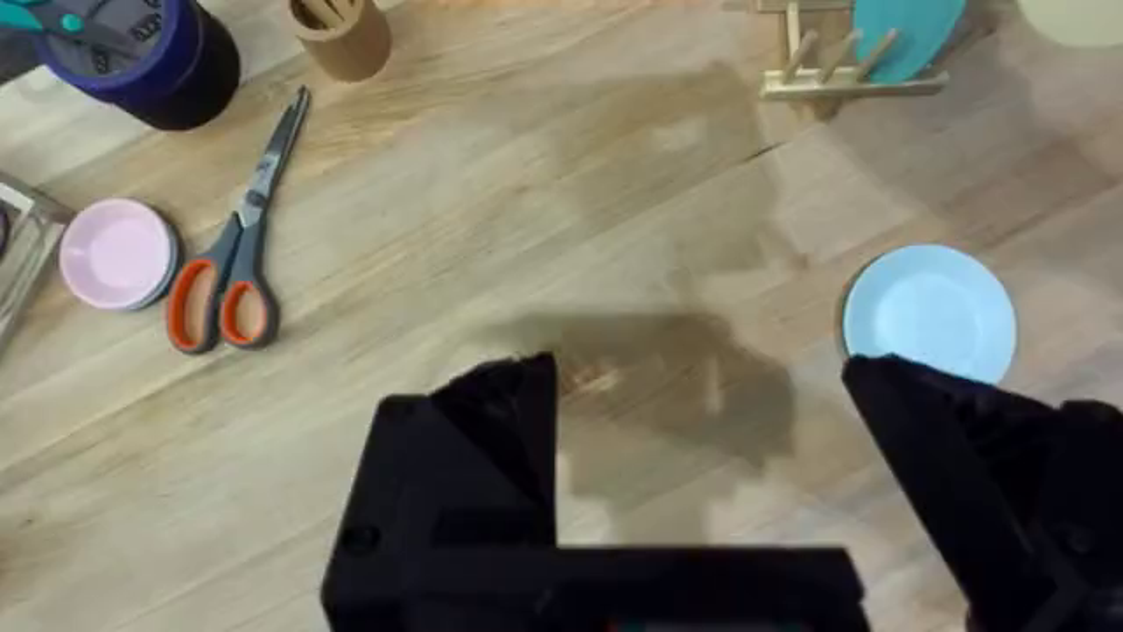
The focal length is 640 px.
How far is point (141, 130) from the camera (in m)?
0.483
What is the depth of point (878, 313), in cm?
44.2
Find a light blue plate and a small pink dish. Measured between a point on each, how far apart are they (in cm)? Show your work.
Light blue plate: pixel (930, 308), depth ≈ 44.1 cm
Small pink dish: pixel (118, 239), depth ≈ 46.5 cm
Difference in the image plane ≈ 57.9 cm
Depth difference = 46.5 − 44.1 = 2.4 cm
Distance = √(difference in the image plane² + depth difference²) = √(57.9² + 2.4²) = 57.9 cm
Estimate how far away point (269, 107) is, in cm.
48.1
